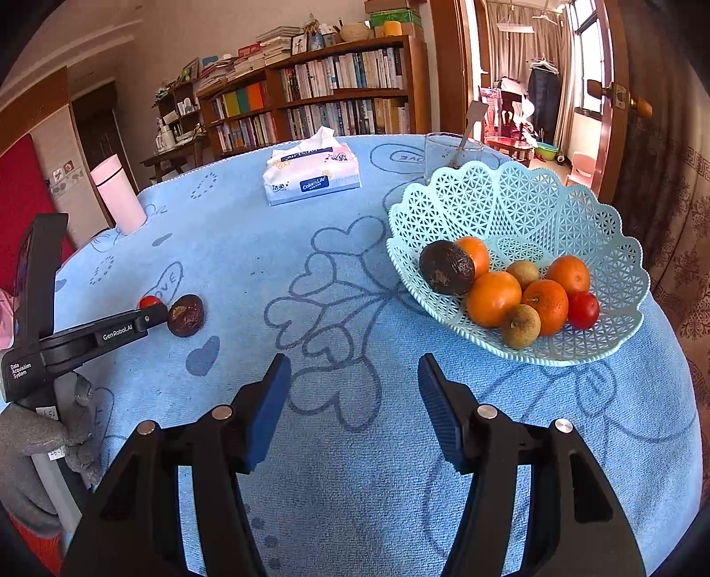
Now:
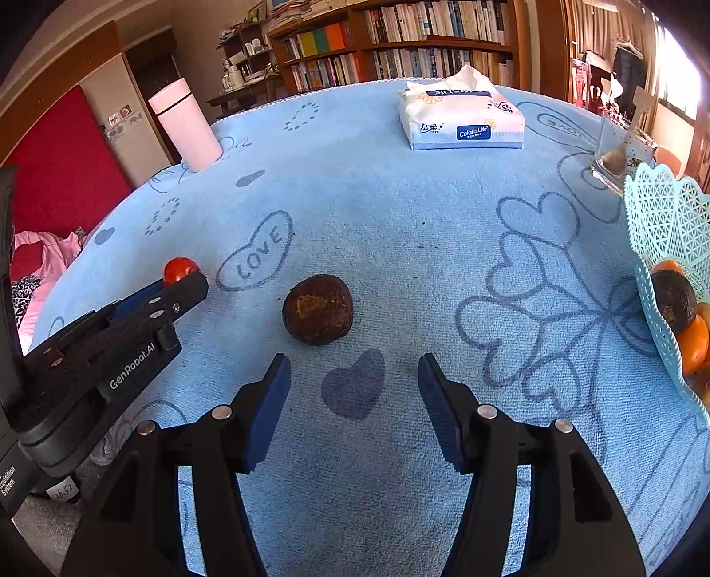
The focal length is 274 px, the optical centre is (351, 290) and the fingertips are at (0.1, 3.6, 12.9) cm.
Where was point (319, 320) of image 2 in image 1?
[181, 319]
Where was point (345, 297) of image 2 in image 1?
[197, 305]
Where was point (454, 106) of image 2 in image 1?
[298, 166]
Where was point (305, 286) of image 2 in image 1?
[178, 301]
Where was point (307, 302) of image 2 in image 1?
[177, 310]
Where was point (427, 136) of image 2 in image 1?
[278, 194]
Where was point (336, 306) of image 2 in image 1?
[190, 309]
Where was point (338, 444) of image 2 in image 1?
[191, 391]
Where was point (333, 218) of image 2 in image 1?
[206, 262]
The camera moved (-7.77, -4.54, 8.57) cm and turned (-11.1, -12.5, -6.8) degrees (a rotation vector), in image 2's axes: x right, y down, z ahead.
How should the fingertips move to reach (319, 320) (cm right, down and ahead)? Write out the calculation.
Match in image 1: (181, 319)
Lens distortion: significant, but it mostly cancels in the depth
With the camera's turn undone = (181, 319) rotated by (11.1, 12.5, 6.8) degrees = (255, 250)
Shift in y = 250 - 320 = -70 px
Pixels from centre = 250 - 290 = -40 px
Depth = (focal length * move down - pixels from centre * move ahead) / shift = (274 * (-4.54) - (-40) * 8.57) / (-70) = (-1243.96 - (-342.8)) / (-70) = -901.16 / (-70) = 12.9 cm
Right of the camera = (x - centre x) * depth / focal length = (319 - 351) * 12.9 / 274 = -1.5 cm
Down from the camera = (y - centre y) * depth / focal length = (320 - 290) * 12.9 / 274 = 1.4 cm
From the fingertips = (right, down, depth) - fingertips = (-1.5, 1.4, 12.9) - (0.1, 3.6, 12.9) = (-1.6, -2.2, 0.0) cm
Between the fingers? no
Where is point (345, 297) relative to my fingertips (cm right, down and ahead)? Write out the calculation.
Match in image 1: (197, 305)
Lens distortion: too large to triangulate
Estimated depth ~ 13.8 cm
Right of the camera = (x - centre x) * depth / focal length = (345 - 351) * 13.8 / 274 = -0.3 cm
Down from the camera = (y - centre y) * depth / focal length = (297 - 290) * 13.8 / 274 = 0.4 cm
From the fingertips = (right, down, depth) - fingertips = (-0.3, 0.4, 13.8) - (0.1, 3.6, 12.9) = (-0.4, -3.2, 0.9) cm
Between the fingers? no
